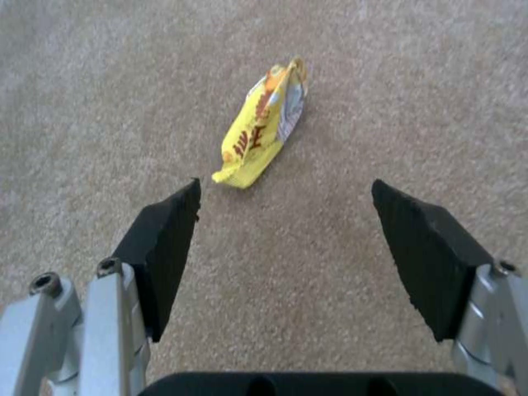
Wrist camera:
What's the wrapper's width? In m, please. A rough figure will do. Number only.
0.05

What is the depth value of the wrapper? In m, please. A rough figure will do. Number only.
0.22

